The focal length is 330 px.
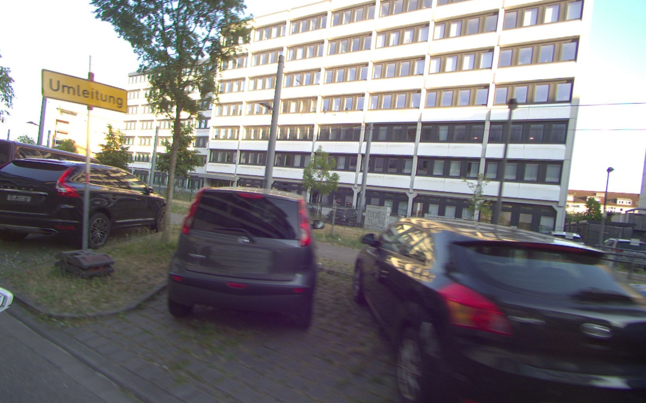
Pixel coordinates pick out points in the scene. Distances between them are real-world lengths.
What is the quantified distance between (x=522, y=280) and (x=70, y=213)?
277 inches

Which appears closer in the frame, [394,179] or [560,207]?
[560,207]

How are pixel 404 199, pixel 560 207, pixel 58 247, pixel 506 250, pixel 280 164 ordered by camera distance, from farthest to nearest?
pixel 280 164
pixel 404 199
pixel 560 207
pixel 58 247
pixel 506 250

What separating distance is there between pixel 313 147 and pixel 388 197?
10679 mm

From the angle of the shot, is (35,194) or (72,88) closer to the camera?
(72,88)

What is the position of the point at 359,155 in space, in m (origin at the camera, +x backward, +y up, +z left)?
(-35.21, 5.60, -3.75)

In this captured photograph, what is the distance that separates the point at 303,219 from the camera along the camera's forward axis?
3.72m

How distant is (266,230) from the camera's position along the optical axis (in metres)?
3.75

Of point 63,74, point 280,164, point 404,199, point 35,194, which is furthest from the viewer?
point 280,164

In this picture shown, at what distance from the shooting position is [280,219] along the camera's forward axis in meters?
3.78

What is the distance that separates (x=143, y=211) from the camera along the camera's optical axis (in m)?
8.34

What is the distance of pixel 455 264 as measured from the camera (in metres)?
2.41

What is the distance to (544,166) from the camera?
27.0 m

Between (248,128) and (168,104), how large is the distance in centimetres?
3867

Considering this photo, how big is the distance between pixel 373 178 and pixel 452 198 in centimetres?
789

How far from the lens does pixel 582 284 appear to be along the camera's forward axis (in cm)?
218

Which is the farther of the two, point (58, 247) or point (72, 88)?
point (58, 247)

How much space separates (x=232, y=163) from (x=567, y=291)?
4589 cm

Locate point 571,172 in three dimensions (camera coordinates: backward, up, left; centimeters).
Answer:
(-2592, 289, -1927)

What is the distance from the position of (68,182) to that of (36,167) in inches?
41.7

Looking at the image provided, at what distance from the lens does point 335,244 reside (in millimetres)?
10596

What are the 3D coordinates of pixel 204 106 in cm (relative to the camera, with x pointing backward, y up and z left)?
(-631, 190, 229)

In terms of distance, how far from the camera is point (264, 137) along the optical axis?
48.1 metres
